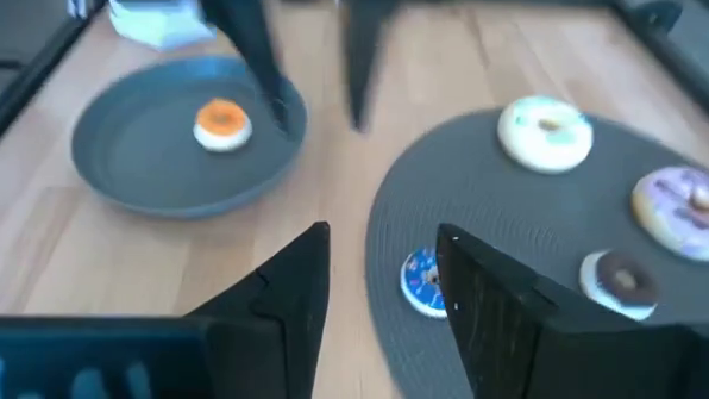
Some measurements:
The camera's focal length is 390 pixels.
With respect to the pink donut near 681,195, the white donut near 544,126 is positioned to the left in the frame.
Vertical direction of the orange mini donut near 224,125 from the pink donut near 681,195 in the frame: up
To reach the horizontal middle of the picture, the dark grey plate near 144,164 must slide right.
Vertical direction in the photo, the white donut near 544,126 to the pink donut near 681,195: down.
To place the orange mini donut near 224,125 at the pink donut near 681,195, the robot would have to move it horizontally to the right in the image.
